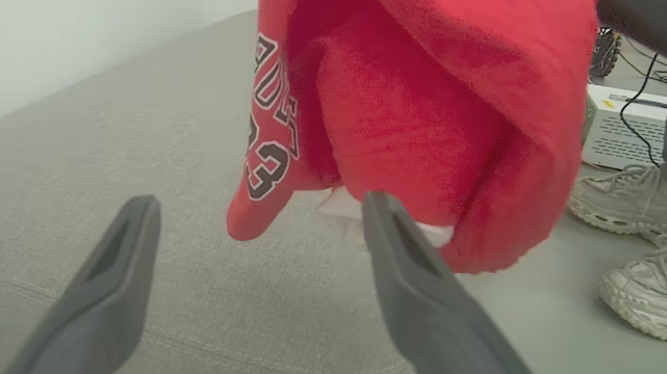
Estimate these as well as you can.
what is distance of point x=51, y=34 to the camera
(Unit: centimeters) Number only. 77.0
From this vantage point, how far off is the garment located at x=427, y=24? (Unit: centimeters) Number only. 15.1
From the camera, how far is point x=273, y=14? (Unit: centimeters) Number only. 17.0
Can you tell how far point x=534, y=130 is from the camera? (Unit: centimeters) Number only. 15.2
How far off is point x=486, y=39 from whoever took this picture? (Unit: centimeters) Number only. 15.0
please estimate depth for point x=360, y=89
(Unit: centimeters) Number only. 18.0
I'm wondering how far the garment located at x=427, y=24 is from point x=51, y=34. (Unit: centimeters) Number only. 81.1
